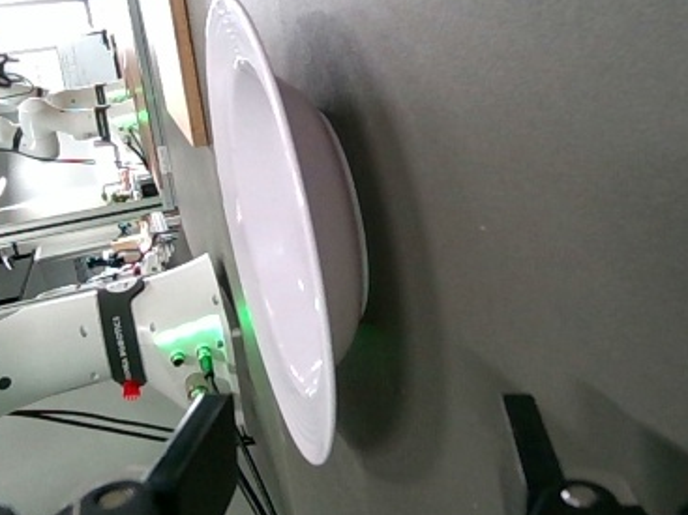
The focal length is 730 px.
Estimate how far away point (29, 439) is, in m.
0.910
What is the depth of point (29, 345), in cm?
80.0
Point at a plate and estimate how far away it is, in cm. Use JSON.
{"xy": [299, 315], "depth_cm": 36.6}
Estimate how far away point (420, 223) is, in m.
0.241
